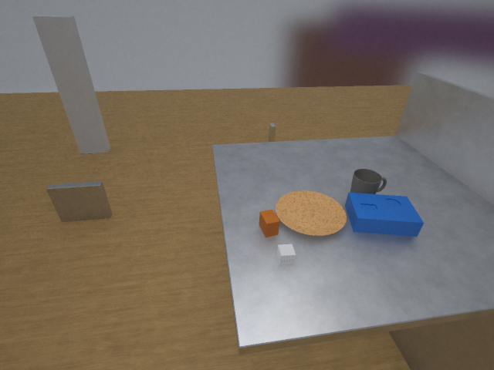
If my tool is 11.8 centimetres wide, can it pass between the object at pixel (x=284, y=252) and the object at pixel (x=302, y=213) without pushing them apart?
no
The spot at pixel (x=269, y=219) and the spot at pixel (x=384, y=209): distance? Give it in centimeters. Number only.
31.6
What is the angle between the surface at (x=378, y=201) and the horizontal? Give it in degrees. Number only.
1
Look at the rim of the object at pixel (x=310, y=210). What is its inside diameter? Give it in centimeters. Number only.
19.4
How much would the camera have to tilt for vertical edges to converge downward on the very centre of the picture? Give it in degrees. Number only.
56
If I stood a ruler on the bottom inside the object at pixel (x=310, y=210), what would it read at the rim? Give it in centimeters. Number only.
1.4
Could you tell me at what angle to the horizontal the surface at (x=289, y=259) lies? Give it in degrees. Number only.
89
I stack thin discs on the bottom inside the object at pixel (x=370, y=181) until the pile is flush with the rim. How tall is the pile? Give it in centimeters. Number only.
7.2
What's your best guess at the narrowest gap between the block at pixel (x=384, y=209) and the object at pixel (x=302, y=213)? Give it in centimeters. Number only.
1.2
